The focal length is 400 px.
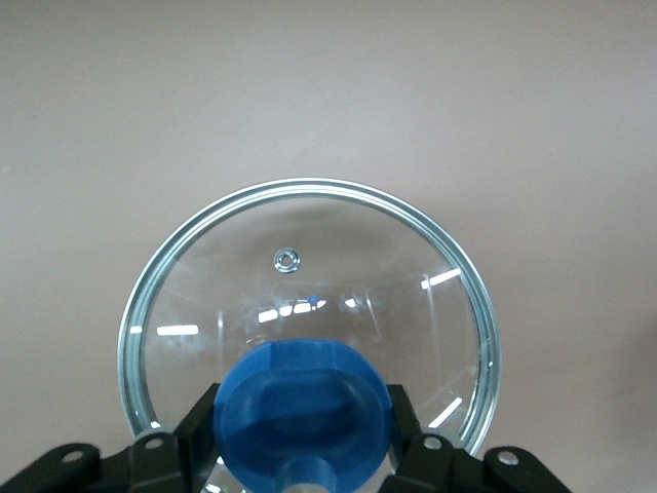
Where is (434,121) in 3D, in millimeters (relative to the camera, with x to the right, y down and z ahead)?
(81, -101, 310)

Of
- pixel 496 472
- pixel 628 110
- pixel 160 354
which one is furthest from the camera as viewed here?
pixel 628 110

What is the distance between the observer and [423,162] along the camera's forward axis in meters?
0.316

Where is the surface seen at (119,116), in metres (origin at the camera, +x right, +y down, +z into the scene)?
(-0.163, -0.103, 0.303)

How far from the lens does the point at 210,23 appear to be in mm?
294

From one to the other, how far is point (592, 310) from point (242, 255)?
29.9 centimetres

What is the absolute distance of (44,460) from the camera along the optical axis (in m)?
0.103

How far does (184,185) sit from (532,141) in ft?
0.914

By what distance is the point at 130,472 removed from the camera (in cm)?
9.7

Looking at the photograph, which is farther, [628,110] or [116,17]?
[628,110]

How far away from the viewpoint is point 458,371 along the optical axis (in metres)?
0.318

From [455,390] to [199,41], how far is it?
33.4 centimetres

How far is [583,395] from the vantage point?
35.4cm

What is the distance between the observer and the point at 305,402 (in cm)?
13.4

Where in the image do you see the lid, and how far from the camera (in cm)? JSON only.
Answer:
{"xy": [308, 277], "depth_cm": 31.2}

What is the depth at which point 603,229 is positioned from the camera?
1.078 ft

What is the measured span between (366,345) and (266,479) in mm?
192

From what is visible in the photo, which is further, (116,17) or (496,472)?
(116,17)
